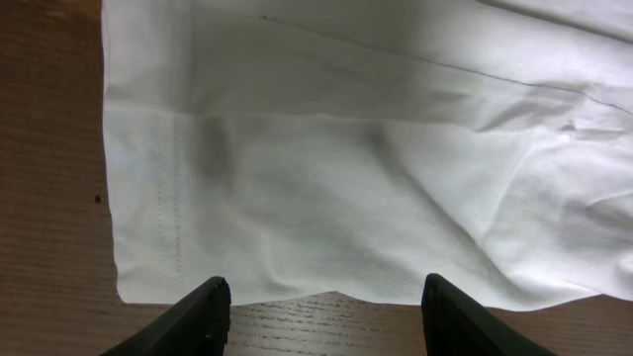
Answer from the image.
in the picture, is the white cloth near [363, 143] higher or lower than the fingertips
In the picture, the white cloth near [363, 143] appears higher than the fingertips.
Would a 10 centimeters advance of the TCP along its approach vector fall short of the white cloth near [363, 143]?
no
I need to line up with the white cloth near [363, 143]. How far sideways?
I'd say 1.9 centimeters to the right.
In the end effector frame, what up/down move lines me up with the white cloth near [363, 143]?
2.6 centimeters up in the wrist view.
